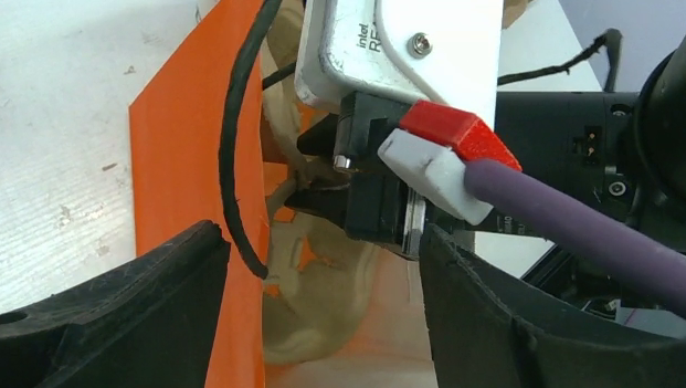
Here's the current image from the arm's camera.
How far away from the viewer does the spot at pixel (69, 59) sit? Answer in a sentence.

The estimated depth of the spot at pixel (69, 59) from the camera is 409 mm.

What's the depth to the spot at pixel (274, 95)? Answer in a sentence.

The camera sees the spot at pixel (274, 95) at a depth of 239 mm.

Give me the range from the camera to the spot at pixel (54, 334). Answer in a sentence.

The picture puts the spot at pixel (54, 334) at a depth of 63 mm.

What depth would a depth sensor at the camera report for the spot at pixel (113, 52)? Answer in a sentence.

In this image, the depth of the spot at pixel (113, 52) is roughly 427 mm.

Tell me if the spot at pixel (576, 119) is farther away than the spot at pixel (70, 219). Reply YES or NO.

NO

